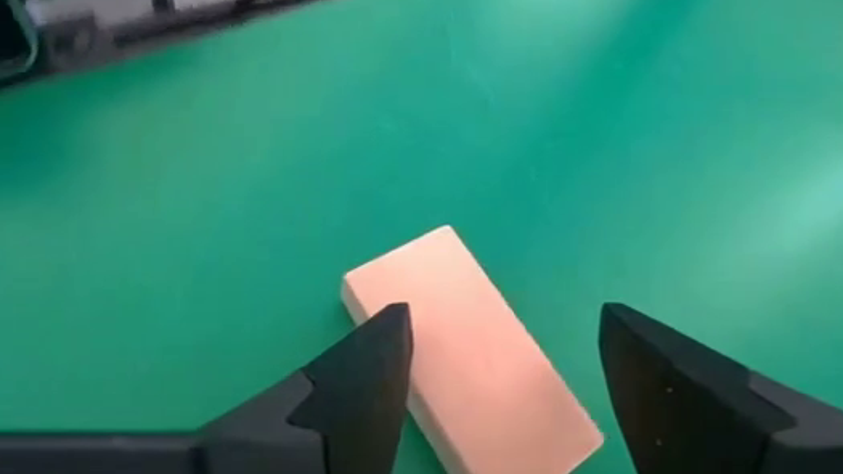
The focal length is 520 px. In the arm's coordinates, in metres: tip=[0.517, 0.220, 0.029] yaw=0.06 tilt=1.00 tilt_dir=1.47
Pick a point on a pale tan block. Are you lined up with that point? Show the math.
Pale tan block: at (474, 375)
Where the gripper would land if lowered vertically: (489, 339)
Offset right in the image: about -0.003 m
Offset up in the image: about -0.008 m
Image right, in the arm's axes = (cos(yaw), sin(yaw)) = (cos(0.06), sin(0.06)) = (0.998, 0.060)
Image up, in the arm's axes = (-sin(yaw), cos(yaw)) = (-0.060, 0.998)
Move = offset right * image right + offset up * image up = -0.003 * (0.998, 0.060) + (-0.008) * (-0.060, 0.998) = (-0.003, -0.008) m
Target = tip + move = (0.517, 0.220) + (-0.003, -0.008) = (0.514, 0.212) m
Length of the move = sqrt((-0.003)^2 + (-0.008)^2) = 0.009 m
Lined up (within 0.02 m)? 0.009 < 0.02, so yes
